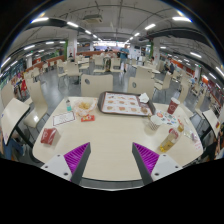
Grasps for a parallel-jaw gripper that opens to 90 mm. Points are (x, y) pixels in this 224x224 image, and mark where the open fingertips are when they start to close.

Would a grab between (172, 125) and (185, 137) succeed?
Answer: Yes

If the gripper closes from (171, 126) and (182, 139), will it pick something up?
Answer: No

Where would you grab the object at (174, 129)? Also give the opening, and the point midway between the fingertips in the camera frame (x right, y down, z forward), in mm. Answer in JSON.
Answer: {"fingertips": [[172, 124], [184, 138]], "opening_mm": 86, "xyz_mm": [283, 85, 285]}

